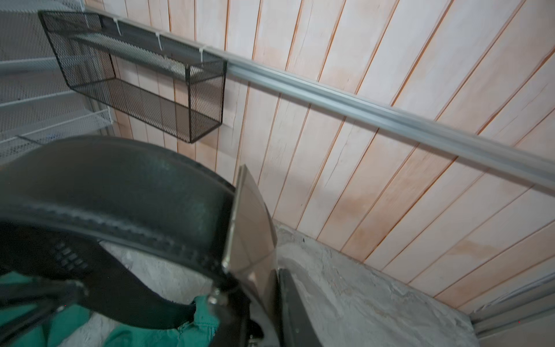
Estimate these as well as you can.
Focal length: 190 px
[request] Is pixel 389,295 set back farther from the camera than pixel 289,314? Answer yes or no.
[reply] Yes
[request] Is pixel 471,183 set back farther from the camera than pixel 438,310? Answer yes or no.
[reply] No
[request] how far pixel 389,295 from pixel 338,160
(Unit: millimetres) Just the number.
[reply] 347
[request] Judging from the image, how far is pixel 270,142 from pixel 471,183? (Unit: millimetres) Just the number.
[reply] 412
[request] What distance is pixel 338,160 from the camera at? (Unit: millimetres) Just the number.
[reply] 453
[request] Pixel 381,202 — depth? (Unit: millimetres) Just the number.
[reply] 449
